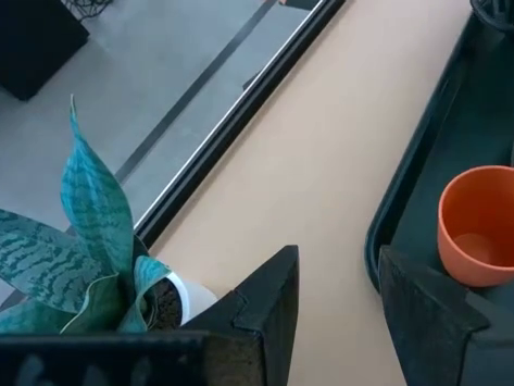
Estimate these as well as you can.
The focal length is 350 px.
- Reading the camera's view from left to right, is the gripper reached before the cup @ 503,244?
= yes
- Which side of the image is free of the cup @ 503,244, right or left?
= left
